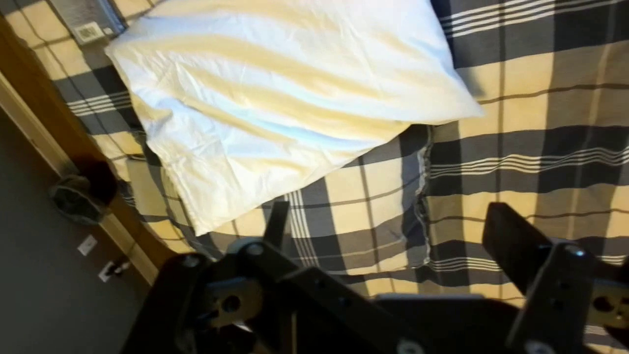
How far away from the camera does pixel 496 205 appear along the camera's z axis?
151mm

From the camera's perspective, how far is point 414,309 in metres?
0.091

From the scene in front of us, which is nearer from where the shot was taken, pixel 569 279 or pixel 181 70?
pixel 569 279

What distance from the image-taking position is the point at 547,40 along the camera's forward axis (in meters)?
0.616

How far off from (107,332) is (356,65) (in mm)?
2419

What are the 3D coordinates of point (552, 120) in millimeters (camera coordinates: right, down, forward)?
(455, -113, 701)

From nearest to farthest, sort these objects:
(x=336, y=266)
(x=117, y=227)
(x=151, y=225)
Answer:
1. (x=336, y=266)
2. (x=151, y=225)
3. (x=117, y=227)

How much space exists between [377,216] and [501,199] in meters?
0.306

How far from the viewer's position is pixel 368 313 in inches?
3.12

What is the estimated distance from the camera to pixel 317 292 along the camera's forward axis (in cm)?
8.8

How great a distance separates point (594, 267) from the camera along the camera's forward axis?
107 mm

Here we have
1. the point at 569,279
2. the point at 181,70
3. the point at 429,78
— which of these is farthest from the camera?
the point at 181,70

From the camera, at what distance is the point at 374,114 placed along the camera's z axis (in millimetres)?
628

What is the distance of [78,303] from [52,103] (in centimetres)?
112.1

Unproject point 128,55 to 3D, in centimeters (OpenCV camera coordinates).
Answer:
(-38.8, -25.2, 73.9)

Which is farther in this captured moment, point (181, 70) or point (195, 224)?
point (195, 224)

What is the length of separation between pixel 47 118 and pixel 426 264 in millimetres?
2021

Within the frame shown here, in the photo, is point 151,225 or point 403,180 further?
point 151,225

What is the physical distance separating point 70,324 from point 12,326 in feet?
1.028

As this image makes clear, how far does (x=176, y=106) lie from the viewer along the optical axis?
741 millimetres

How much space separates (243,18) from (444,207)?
0.620 metres

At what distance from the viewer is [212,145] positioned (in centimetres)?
72.3

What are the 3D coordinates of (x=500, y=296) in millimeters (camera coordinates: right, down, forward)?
(525, 338, 1035)
